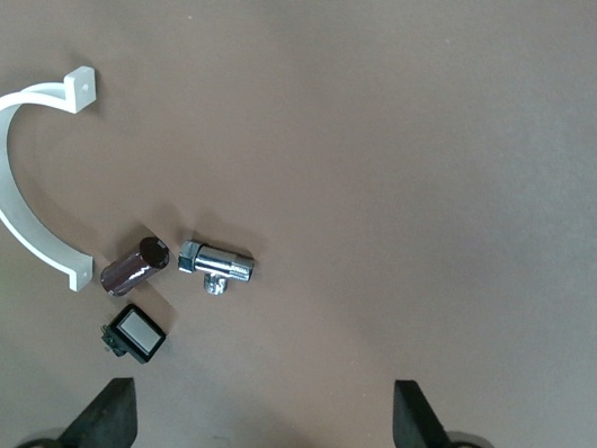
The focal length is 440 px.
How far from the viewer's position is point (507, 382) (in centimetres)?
35.7

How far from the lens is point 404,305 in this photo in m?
0.341

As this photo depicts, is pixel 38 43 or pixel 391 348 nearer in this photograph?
pixel 38 43

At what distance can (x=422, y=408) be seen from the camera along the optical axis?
0.414ft

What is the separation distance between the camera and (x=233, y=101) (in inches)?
11.49

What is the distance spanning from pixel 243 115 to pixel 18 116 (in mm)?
187

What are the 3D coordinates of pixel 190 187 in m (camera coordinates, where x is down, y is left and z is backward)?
(-0.028, 0.082, -0.333)

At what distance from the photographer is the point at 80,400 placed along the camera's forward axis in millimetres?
525

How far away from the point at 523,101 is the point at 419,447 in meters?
0.212

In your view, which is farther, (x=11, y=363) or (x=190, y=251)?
(x=11, y=363)

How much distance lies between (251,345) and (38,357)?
0.281 meters

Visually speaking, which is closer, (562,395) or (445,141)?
(445,141)

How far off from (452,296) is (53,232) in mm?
348

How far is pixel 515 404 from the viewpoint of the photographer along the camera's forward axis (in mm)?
366

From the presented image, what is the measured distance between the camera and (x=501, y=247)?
0.982 ft

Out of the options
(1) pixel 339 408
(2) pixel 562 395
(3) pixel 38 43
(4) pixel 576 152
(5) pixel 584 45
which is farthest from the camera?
(1) pixel 339 408

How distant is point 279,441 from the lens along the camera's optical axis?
47.1cm

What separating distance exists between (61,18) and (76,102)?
55 mm

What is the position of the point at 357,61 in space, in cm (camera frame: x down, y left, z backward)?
(-9.6, -3.5, -26.2)

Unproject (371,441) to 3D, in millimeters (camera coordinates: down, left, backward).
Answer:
(221, -74, -435)

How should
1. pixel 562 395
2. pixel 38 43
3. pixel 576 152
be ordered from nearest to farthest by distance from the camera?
pixel 576 152 → pixel 38 43 → pixel 562 395

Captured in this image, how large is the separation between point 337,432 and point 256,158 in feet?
0.984

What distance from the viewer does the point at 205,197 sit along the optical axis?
0.334 meters
